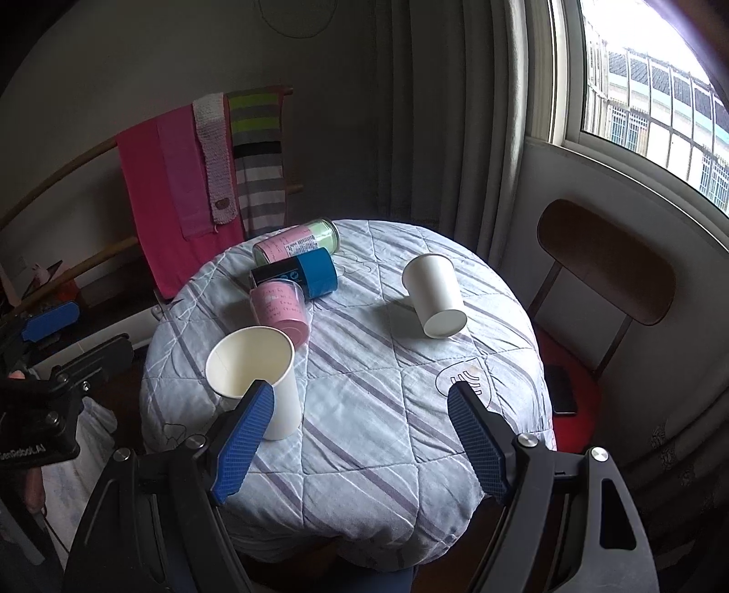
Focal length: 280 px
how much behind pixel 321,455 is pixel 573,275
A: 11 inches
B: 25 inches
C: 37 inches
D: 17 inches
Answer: D
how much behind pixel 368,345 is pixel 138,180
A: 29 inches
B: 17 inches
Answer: B
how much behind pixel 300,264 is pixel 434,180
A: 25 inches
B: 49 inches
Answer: A
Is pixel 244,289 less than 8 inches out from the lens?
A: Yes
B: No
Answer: B
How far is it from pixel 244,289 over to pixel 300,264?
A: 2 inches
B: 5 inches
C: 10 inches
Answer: B
